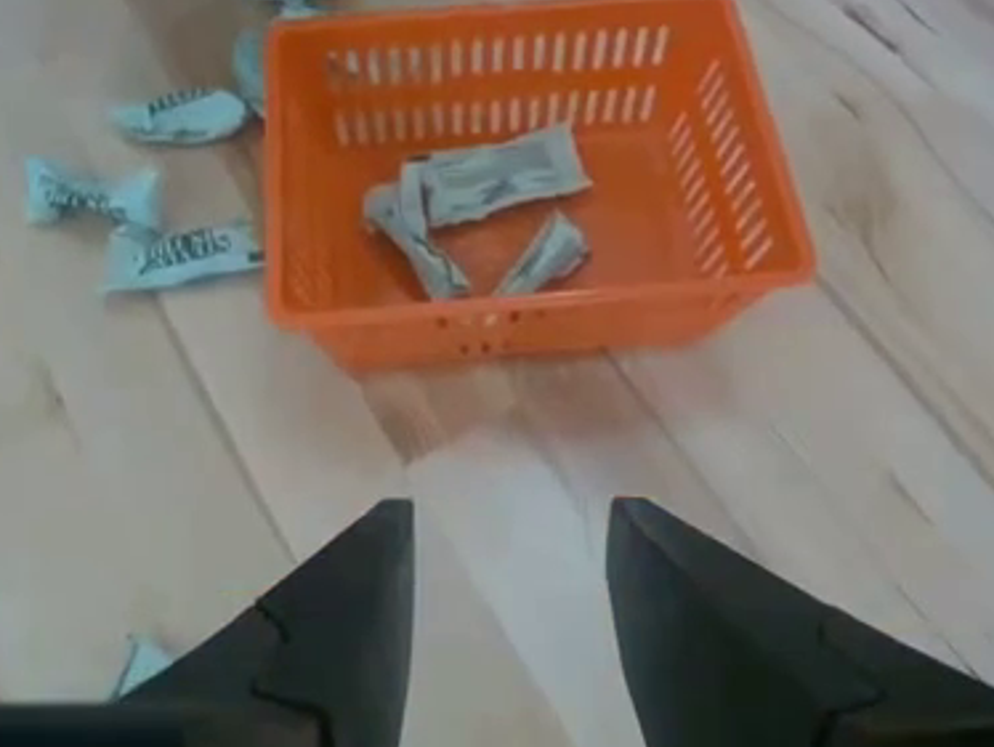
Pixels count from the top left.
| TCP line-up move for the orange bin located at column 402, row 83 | 2.1 cm to the left and 4.8 cm up. |
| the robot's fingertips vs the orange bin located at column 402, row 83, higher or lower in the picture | Lower. |
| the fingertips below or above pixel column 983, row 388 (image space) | Below. |
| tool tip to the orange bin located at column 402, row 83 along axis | 22.1 cm. |
